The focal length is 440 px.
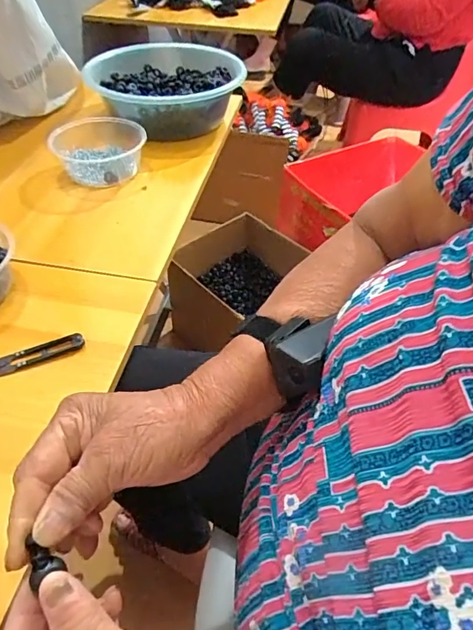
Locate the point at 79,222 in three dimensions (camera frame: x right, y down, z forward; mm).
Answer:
(-220, -129, 617)

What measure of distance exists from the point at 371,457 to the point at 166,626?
2.167ft

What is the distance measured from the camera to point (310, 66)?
4.872 ft

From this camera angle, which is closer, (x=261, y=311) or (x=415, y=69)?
(x=261, y=311)

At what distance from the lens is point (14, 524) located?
0.220 meters

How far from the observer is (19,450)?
1.232ft

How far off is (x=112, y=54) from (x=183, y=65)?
5.49 inches

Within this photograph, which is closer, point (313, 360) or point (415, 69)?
point (313, 360)

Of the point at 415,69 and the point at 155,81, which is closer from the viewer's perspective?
the point at 155,81

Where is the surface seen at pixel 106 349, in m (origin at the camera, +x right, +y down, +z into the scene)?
(-0.136, 0.036, 0.458)

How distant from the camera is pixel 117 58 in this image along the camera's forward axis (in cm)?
83.0

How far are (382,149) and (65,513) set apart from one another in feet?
3.873

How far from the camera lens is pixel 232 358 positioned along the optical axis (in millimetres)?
287

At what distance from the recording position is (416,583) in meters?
0.158

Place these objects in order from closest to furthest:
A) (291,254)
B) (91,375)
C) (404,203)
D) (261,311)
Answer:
(404,203)
(261,311)
(91,375)
(291,254)

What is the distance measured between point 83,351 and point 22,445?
4.31 inches

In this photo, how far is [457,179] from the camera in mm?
234

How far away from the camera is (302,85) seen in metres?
1.520

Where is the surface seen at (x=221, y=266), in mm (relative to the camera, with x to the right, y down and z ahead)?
(-39, -119, 1097)

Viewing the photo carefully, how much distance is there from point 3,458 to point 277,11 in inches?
63.59

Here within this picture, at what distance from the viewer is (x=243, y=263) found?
1113 millimetres

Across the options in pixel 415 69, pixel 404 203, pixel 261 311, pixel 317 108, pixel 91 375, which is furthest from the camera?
pixel 317 108

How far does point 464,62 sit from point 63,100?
1273 mm
